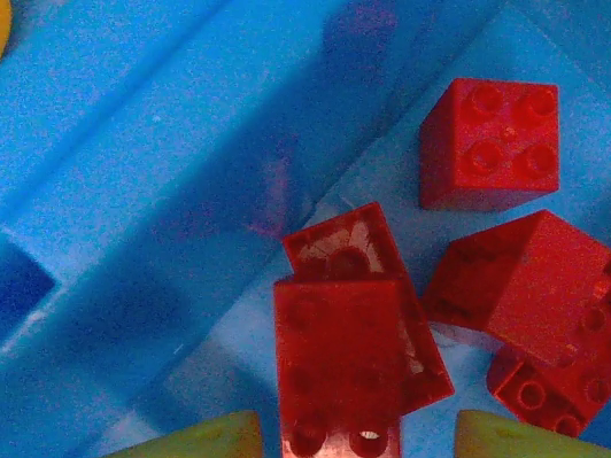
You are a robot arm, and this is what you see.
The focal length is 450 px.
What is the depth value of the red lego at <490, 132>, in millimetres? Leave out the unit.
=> 130
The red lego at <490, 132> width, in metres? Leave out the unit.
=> 0.045
